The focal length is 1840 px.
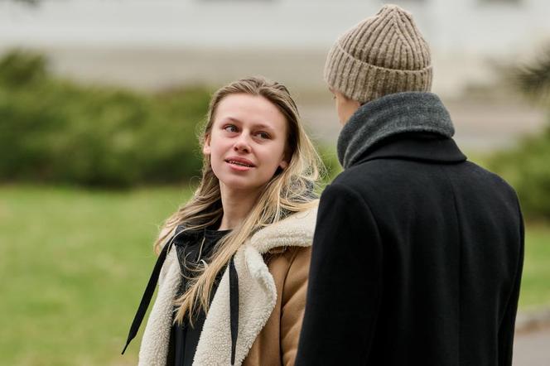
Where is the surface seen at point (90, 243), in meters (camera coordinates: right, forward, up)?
(-1.86, 18.53, -0.60)

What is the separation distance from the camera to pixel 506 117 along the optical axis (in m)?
46.5

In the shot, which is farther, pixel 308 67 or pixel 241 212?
pixel 308 67

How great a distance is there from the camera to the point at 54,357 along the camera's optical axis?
12.6m

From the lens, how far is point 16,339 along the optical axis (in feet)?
43.5

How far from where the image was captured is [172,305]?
5500 millimetres

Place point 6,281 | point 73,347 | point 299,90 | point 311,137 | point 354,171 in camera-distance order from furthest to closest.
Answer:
point 299,90
point 6,281
point 73,347
point 311,137
point 354,171

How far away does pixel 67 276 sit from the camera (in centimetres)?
1617

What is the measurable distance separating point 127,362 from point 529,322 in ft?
12.7

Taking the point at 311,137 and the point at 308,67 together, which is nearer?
the point at 311,137

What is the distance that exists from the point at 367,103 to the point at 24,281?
38.2 ft

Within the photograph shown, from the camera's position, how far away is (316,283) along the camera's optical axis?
4.20 m

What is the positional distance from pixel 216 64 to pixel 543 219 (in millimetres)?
27428

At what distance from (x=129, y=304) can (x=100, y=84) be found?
60.5 ft

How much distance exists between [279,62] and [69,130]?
2555 centimetres

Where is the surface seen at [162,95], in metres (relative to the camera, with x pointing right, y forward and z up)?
(-2.16, 35.34, 1.68)

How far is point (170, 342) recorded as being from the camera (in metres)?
5.58

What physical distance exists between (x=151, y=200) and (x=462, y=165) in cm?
1910

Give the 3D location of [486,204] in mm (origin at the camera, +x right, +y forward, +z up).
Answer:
(521, 4527, -52)

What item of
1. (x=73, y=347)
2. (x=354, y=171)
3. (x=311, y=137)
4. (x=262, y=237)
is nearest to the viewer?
(x=354, y=171)

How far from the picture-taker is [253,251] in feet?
17.2

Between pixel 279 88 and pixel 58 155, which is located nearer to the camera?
pixel 279 88

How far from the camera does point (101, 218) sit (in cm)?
2097
